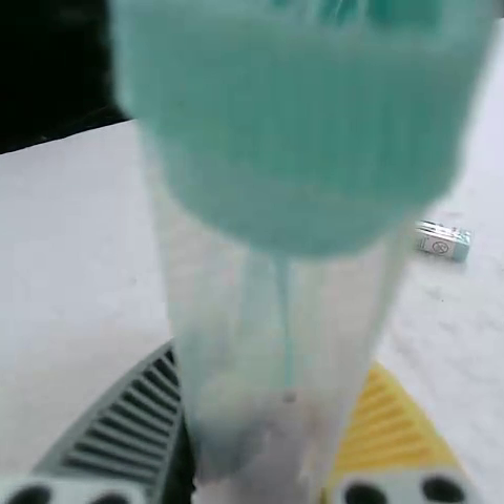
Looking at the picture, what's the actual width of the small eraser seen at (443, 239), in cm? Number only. 2.0
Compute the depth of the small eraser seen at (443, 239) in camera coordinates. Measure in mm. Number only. 306
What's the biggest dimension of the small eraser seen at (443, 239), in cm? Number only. 3.3
